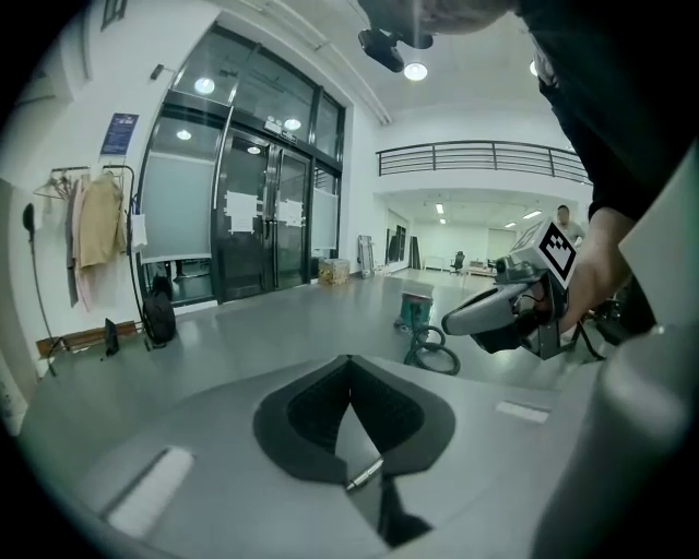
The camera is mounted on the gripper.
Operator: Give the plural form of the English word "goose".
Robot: Geese
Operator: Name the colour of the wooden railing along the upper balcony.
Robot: The railing is black and looks like metal, not wood.
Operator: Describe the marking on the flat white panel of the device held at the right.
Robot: It has a black diamond-shaped square with a blocky white pattern inside, like a printed marker.
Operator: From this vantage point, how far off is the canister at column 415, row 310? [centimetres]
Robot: The canister at column 415, row 310 sits about 151 centimetres away.
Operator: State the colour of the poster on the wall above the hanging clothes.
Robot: The poster is dark blue.
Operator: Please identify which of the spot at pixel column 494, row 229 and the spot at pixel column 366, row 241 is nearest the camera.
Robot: The spot at pixel column 366, row 241 is the nearer one.
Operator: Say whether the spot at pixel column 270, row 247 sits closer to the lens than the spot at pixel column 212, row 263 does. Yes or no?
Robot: no
